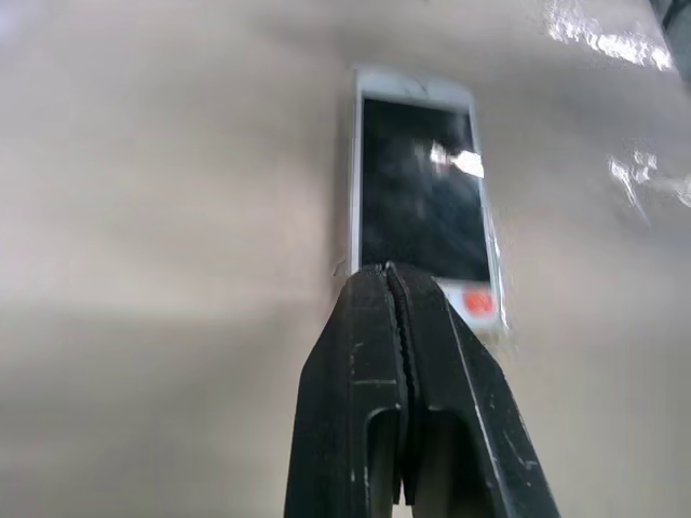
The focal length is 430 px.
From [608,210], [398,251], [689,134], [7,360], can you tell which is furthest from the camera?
[689,134]

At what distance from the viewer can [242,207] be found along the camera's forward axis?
0.16 m

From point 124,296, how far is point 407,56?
0.18 meters

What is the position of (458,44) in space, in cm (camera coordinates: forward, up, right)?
(23.7, 12.1, 6.3)

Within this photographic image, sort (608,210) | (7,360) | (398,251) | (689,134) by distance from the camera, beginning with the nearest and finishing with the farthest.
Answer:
(7,360) < (398,251) < (608,210) < (689,134)

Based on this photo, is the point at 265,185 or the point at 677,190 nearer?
the point at 265,185

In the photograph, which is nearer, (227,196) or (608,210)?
(227,196)

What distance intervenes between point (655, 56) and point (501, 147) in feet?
0.54

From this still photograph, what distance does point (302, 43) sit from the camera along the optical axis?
21.2 cm

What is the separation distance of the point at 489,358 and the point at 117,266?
121 millimetres

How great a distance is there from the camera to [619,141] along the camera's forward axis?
220mm

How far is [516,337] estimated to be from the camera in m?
0.15

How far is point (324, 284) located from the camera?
149 millimetres

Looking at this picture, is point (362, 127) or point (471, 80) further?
point (471, 80)

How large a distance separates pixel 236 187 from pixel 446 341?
0.12 meters

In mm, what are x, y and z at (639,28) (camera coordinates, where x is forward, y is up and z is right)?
(286, 158, 200)

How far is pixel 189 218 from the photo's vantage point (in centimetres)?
15.2

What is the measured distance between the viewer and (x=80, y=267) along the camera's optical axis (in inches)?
5.32

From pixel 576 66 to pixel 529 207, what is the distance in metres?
0.12

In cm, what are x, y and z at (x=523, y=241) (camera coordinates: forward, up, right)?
(17.6, 0.8, 7.3)

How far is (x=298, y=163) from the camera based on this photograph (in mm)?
174

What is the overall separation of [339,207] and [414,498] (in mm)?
118

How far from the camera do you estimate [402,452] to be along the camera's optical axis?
0.202 ft
